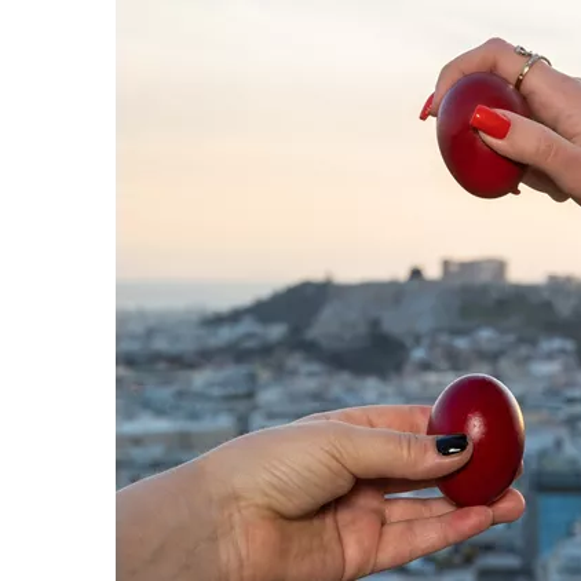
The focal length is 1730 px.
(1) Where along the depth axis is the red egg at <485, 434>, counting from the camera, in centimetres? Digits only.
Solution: 75.5
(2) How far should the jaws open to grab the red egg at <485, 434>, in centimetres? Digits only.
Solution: 4.2
